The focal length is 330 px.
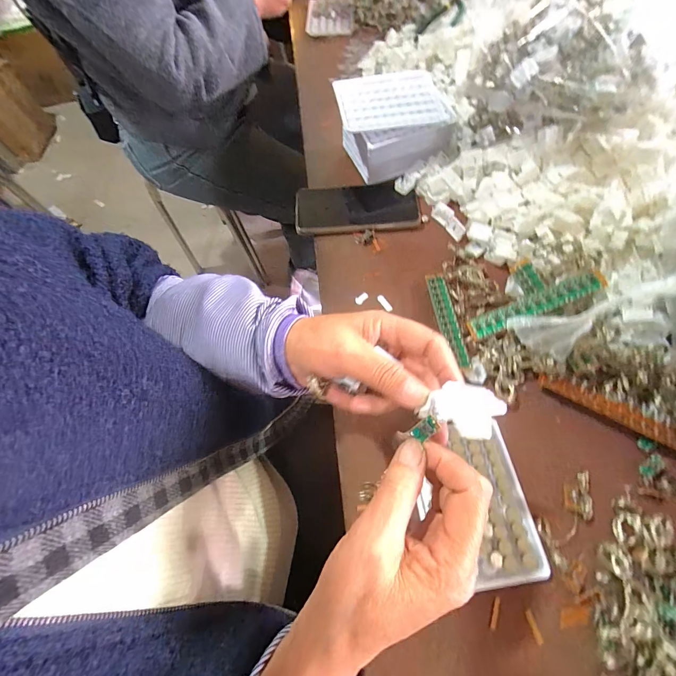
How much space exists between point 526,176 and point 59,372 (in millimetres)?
499

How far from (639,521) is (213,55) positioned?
2.704ft

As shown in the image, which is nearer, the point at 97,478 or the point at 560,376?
the point at 97,478

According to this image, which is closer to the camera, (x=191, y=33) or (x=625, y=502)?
(x=625, y=502)

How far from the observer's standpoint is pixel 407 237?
438mm

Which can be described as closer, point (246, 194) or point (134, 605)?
point (134, 605)

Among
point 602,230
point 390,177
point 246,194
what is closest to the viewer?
point 602,230

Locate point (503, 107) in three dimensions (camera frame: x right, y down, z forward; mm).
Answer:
(204, -284, 403)

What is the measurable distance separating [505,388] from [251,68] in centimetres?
76.1

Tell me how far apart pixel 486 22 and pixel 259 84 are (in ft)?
1.866

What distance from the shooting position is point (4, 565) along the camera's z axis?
0.149m

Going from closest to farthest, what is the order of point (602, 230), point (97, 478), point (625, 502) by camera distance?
point (97, 478)
point (625, 502)
point (602, 230)

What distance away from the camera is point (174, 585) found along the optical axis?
0.221m

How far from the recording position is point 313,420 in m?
0.916

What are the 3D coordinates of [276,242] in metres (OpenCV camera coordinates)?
(-0.280, -0.432, 1.477)

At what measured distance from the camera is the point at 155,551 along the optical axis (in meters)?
0.222

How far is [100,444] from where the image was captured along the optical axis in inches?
7.70

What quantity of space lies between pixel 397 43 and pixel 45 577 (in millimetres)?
866

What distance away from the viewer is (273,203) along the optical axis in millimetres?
835

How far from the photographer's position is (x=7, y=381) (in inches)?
6.45

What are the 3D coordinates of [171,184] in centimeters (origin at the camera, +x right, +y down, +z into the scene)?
(-41.2, -38.1, 80.7)

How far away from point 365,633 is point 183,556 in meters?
0.147

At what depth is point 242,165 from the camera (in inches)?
30.40
